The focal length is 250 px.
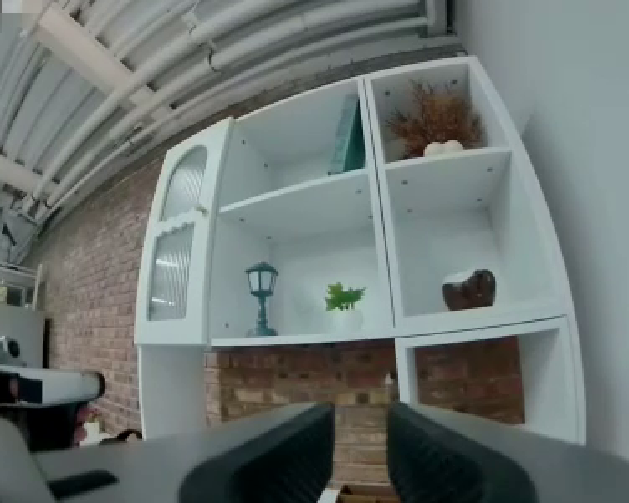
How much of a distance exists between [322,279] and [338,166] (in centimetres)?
33.4

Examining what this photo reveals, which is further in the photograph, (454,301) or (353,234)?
(353,234)

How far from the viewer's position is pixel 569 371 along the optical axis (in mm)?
244

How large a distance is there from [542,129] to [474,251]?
42.7 cm

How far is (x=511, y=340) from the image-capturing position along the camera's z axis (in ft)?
1.749

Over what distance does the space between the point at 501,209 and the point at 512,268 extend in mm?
143

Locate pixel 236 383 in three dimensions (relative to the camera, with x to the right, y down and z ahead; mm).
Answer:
(-287, 460, 821)

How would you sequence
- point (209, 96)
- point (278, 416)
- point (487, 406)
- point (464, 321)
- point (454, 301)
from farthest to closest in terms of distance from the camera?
point (209, 96) > point (487, 406) > point (454, 301) > point (464, 321) > point (278, 416)

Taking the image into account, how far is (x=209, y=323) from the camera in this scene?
0.546 metres

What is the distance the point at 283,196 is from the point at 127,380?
1.283 meters

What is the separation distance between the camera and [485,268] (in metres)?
0.552

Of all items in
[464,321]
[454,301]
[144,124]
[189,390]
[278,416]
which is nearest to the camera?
[278,416]

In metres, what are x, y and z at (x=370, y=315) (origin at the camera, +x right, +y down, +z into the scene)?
(0.147, 0.168, 0.642)

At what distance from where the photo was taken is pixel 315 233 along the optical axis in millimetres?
770

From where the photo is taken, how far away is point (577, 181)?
413 millimetres

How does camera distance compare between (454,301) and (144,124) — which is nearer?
(454,301)

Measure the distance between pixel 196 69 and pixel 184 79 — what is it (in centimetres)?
9.5

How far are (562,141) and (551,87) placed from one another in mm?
152

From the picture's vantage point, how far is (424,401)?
1.885 ft

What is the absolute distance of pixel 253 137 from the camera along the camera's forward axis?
2.670 ft

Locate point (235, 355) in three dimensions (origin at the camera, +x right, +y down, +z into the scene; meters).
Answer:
(-0.293, 0.366, 0.858)

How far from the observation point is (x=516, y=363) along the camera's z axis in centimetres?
50.8
